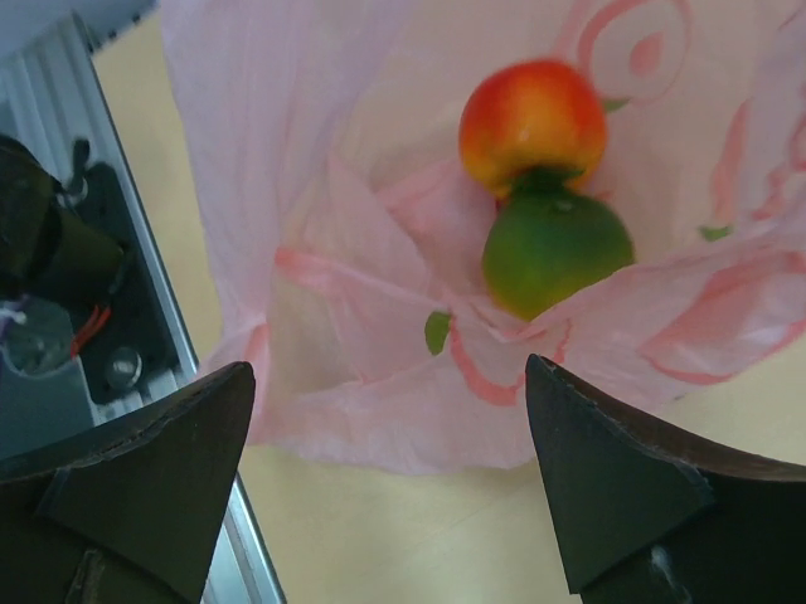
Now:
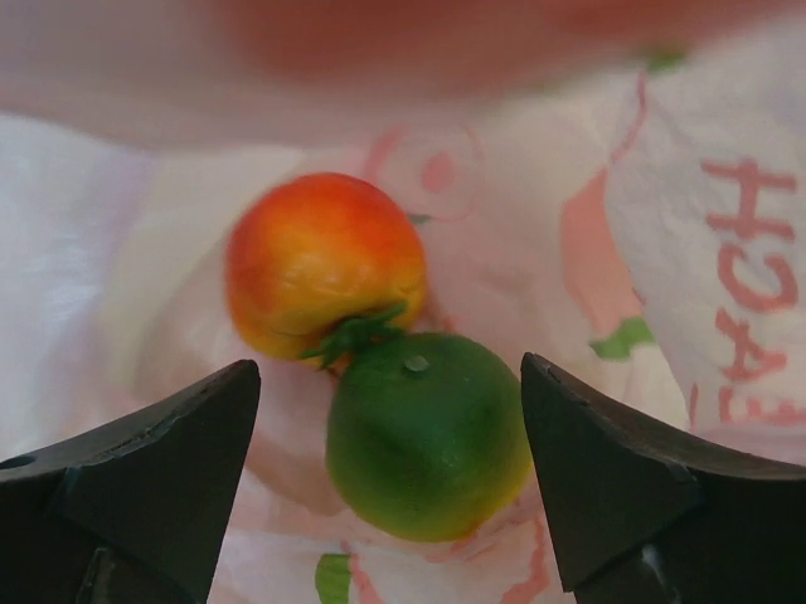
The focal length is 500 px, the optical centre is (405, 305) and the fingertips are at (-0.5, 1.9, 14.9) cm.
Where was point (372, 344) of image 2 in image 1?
[542, 190]
